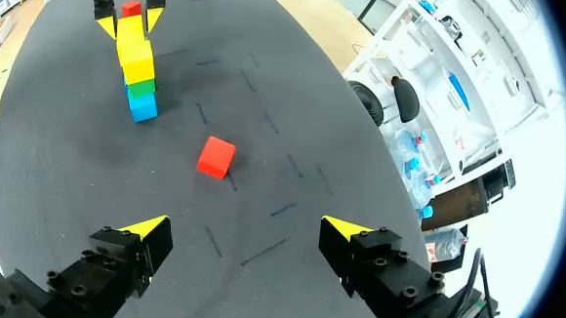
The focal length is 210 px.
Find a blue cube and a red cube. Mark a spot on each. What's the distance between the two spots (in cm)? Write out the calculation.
Blue cube: at (143, 109), depth: about 20.8 cm
Red cube: at (215, 159), depth: about 20.2 cm
Offset across the image: about 10.2 cm
Depth offset = 20.8 - 20.2 = 0.6 cm
Straight-line distance = sqrt(offset across the image^2 + depth offset^2) = sqrt(10.2^2 + 0.6^2) = 10.2 cm
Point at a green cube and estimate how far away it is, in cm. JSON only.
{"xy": [143, 88], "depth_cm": 18.7}
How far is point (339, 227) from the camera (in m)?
0.088
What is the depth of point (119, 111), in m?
0.219
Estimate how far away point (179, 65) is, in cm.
27.4
